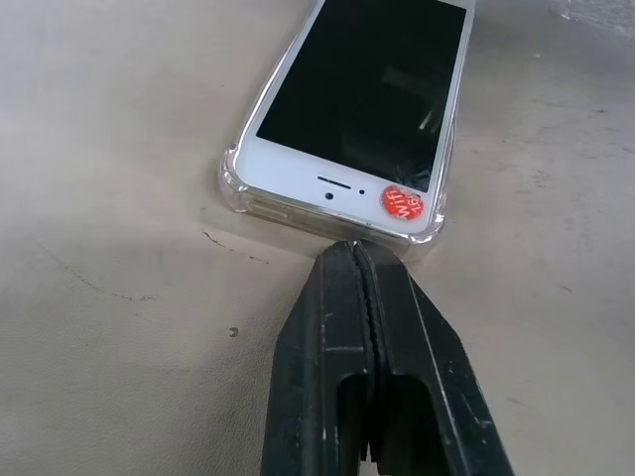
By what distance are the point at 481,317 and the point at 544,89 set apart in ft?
0.341

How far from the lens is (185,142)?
0.370 feet

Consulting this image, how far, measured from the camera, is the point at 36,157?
103mm

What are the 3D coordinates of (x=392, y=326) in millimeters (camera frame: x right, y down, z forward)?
(12, 14, 64)

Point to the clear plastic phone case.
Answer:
(230, 178)

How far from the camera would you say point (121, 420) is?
7.4cm

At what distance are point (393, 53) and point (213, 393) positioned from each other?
115 mm

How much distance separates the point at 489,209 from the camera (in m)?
0.115

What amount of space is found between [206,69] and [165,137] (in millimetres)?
33

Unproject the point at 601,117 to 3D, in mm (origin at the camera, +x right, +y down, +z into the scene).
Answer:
(106, -45, 144)

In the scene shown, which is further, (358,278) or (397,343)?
(358,278)

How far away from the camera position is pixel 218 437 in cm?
7.5

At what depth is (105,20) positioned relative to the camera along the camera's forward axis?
0.136 m

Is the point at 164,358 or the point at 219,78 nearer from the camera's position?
the point at 164,358

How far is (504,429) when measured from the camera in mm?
81

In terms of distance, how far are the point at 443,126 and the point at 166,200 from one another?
0.082m

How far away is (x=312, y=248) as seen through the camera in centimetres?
10.1

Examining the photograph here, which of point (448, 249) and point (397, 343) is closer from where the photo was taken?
point (397, 343)

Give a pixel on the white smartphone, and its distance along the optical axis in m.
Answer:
(361, 93), 0.119 m
